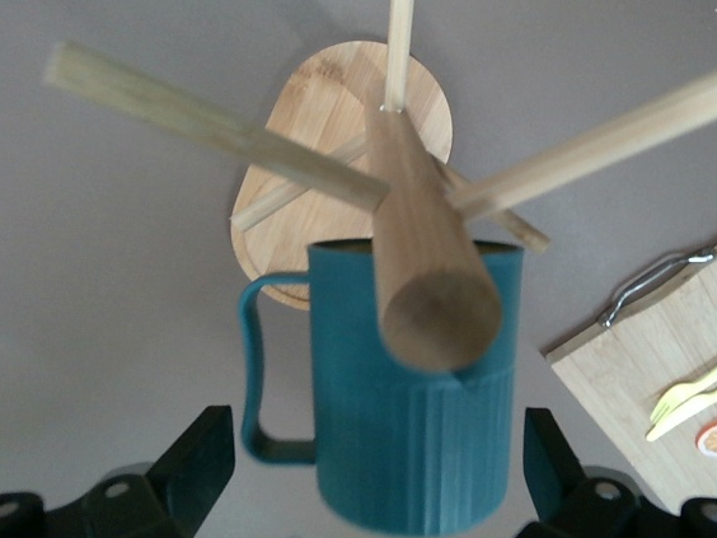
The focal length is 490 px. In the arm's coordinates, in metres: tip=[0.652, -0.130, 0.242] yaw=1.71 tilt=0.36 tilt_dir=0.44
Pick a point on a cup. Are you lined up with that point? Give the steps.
Cup: pixel (409, 448)
Where the gripper would land: (378, 436)
Error right in the image ≈ 0.008 m
Error up in the image ≈ 0.019 m (as if seen from straight overhead; perspective puts the point's pixel below the landing spot)
Image right, in the arm's axes = (cos(yaw), sin(yaw)) = (cos(1.71), sin(1.71)) = (-0.139, 0.990)
Image up, in the arm's axes = (-sin(yaw), cos(yaw)) = (-0.990, -0.139)
Move = error right × image right + error up × image up = 0.008 × (-0.139, 0.990) + 0.019 × (-0.990, -0.139) = (-0.020, 0.005) m
New position = tip + move = (0.652, -0.130) + (-0.020, 0.005) = (0.632, -0.125) m
Distance to move = √((-0.020)² + 0.005²) = 0.021 m
Lined up (within 0.02 m)? 0.021 ≥ 0.02, so no
